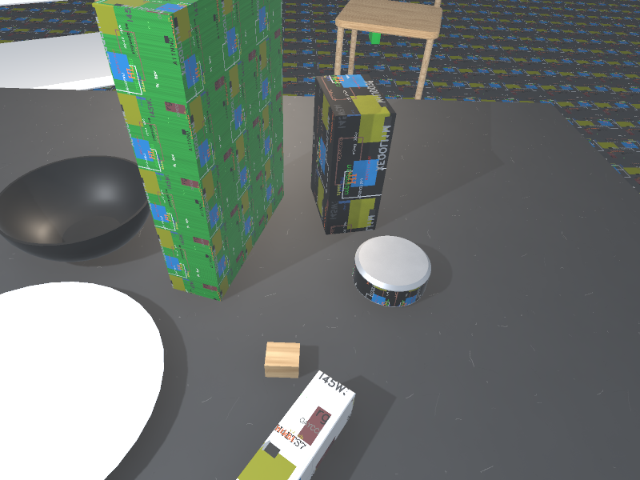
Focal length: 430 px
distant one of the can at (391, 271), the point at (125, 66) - the can at (391, 271)
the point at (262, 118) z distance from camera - 0.455 m
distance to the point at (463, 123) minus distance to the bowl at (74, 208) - 0.246 m
